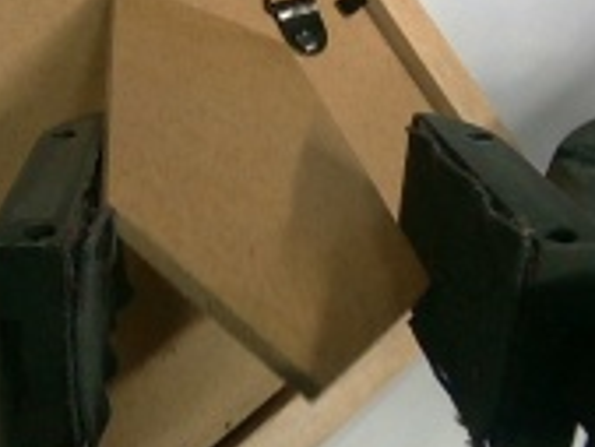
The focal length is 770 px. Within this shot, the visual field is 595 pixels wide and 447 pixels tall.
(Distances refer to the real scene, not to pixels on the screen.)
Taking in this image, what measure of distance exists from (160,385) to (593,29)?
17.4 cm

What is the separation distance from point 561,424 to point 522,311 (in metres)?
0.01

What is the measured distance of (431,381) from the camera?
179 mm

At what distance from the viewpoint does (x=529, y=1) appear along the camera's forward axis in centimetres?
22.2

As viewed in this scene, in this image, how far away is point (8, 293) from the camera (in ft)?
0.22

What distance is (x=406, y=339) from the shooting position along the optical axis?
13.7 centimetres

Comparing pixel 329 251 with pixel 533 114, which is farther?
pixel 533 114

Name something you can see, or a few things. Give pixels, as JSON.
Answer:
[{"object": "cardboard stand", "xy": [241, 188]}, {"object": "hanger", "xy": [297, 12]}]

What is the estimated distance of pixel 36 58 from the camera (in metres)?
0.12

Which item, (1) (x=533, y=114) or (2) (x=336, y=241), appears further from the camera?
(1) (x=533, y=114)

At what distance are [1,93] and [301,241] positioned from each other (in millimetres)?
64

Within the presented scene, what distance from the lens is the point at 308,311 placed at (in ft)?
0.26

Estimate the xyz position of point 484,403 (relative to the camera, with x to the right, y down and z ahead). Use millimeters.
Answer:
(18, 17, 80)

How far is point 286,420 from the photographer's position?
0.420ft

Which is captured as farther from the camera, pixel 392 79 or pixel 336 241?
pixel 392 79

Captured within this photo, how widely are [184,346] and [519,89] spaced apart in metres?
0.13

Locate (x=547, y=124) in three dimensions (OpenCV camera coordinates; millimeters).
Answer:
(66, -27, 214)

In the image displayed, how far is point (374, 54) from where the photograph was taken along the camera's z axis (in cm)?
15.7
